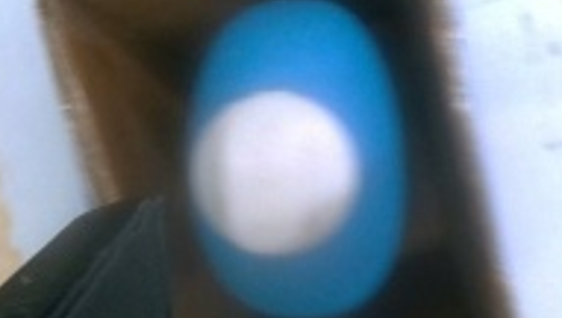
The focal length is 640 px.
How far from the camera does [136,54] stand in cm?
21.4

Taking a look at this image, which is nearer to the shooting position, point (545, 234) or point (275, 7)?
point (275, 7)

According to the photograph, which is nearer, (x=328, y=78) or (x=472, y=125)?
(x=328, y=78)

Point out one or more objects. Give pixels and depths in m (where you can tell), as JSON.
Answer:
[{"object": "brown carton walls", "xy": [454, 301], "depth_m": 0.294}, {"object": "bottle", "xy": [298, 169]}]

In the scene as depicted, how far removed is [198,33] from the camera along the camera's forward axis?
228 millimetres

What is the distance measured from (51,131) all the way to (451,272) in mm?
224

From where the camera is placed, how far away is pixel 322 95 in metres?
0.15

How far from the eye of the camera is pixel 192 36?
0.23 metres

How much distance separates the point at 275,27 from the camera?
0.543ft

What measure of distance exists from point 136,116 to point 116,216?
0.361ft

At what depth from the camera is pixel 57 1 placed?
17.1cm

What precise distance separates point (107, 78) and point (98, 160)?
0.03 metres

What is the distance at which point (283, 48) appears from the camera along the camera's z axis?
0.524 feet

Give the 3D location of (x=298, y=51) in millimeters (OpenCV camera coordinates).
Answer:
(5, -26, 158)

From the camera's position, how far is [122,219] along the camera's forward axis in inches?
3.74

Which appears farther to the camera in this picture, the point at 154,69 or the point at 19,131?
the point at 19,131

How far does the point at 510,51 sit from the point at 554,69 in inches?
0.90

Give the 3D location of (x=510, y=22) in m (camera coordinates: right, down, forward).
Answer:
(0.112, -0.066, 0.307)
